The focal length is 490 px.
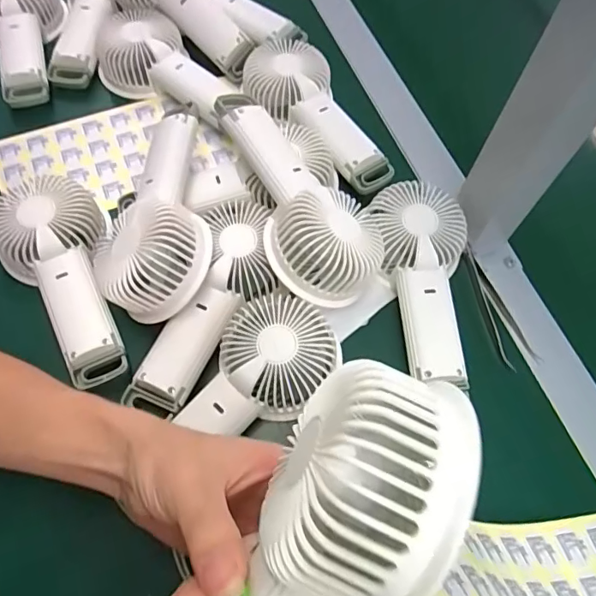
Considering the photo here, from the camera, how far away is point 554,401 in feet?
1.19

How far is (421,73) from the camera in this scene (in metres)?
1.25

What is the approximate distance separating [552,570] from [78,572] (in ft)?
0.96

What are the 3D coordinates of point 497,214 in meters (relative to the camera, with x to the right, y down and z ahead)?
(0.153, -0.064, 0.375)

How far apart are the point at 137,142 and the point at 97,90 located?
78 mm

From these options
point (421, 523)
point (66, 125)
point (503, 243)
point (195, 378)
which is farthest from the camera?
point (66, 125)

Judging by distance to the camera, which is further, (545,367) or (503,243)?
(503,243)

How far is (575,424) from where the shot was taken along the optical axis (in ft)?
1.17

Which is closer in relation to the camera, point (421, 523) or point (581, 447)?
point (421, 523)

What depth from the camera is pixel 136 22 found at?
468 mm

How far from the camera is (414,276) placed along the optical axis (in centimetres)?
36.9

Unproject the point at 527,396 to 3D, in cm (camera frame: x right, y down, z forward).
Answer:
(16.8, 7.3, 35.8)

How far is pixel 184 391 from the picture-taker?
336 mm

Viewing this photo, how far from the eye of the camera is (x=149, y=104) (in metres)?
0.47

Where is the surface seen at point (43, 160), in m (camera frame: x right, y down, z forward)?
(-0.231, -0.124, 0.441)

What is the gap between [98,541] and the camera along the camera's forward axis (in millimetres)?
313

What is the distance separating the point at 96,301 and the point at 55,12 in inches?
13.93

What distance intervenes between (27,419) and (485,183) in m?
0.34

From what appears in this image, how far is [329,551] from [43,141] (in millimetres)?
448

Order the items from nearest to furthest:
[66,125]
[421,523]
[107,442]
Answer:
[421,523], [107,442], [66,125]

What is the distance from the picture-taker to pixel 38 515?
30.8cm

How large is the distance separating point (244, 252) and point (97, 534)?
21.3 cm

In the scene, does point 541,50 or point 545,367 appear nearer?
point 541,50
